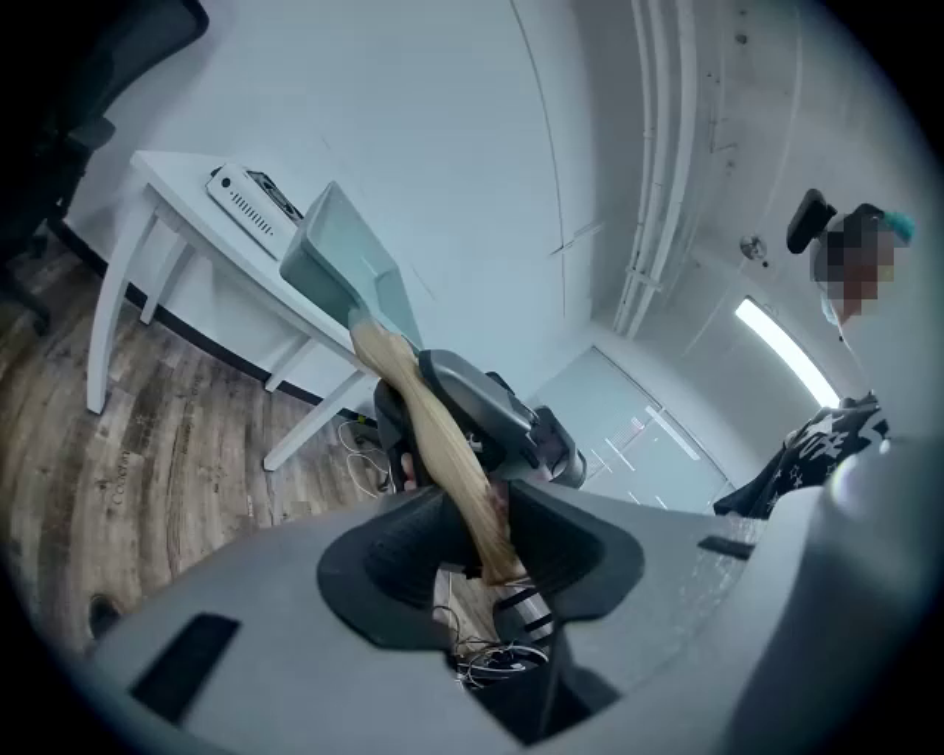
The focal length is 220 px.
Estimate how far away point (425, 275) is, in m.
1.193
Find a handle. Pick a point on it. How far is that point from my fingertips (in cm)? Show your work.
Where the fingertips would meet: pixel (488, 479), depth ≈ 11.0 cm
Handle: pixel (444, 444), depth ≈ 10.4 cm
Forward = object depth − fingertip depth = 10.4 − 11.0 = -0.6 cm
Right of the fingertips ≈ -2.1 cm
Down from the fingertips ≈ -2.1 cm
Total distance = √(forward² + right² + down²) = √((-0.6)² + (-2.1)² + (-2.1)²) = 3.0 cm
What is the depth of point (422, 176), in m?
0.822
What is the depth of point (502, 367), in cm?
228.9
